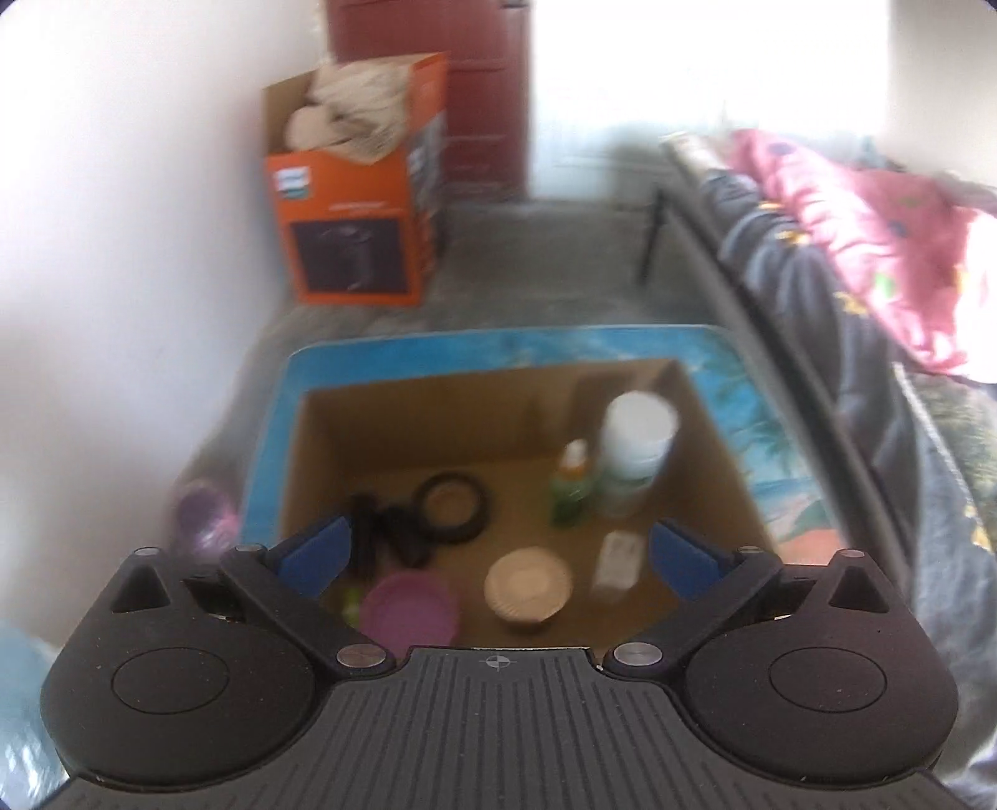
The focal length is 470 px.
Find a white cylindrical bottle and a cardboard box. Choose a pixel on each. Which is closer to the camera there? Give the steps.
White cylindrical bottle: at (642, 423), depth: about 36.7 cm
Cardboard box: at (358, 228), depth: about 125.0 cm
Compare the depths: 36.7 < 125.0
Closer to the camera: white cylindrical bottle
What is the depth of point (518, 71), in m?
1.494
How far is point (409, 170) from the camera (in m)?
1.106
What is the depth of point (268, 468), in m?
0.458
